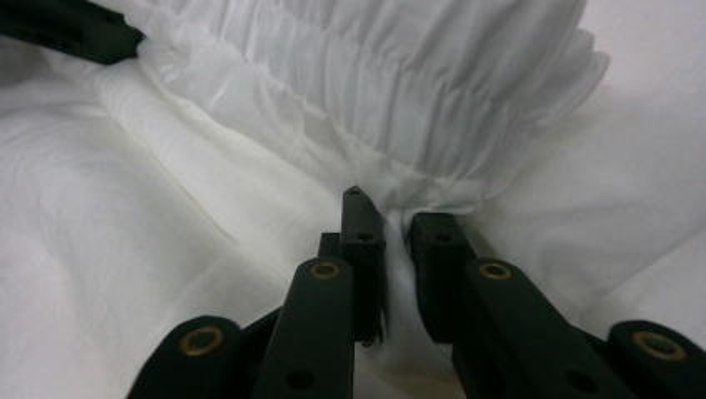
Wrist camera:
Q1. The surface at (x=218, y=39) nearer to the lens than the surface at (x=440, y=45)?
A1. No.

Q2. Which is nearer to the camera, would you say: the surface at (x=70, y=103) or the surface at (x=693, y=185)?
A2. The surface at (x=693, y=185), it seems.

Q3. What's farther from the viewpoint: the surface at (x=145, y=198) or the surface at (x=590, y=223)?
A3. The surface at (x=145, y=198), I'd say.

Q4. From where this photo was taken, how far away is the surface at (x=82, y=95)? [mm]
A4. 166 millimeters or so.

Q5. Estimate the true distance between the surface at (x=693, y=185) and the surface at (x=440, y=45). [mm]
A5. Roughly 85 millimeters.

Q6. How far from the surface at (x=145, y=198) is the surface at (x=218, y=39)? [mm]
A6. Roughly 64 millimeters in a straight line.

Q7. what's the real distance the surface at (x=590, y=223) to the surface at (x=82, y=95)
[mm]
A7. It's about 207 millimeters.

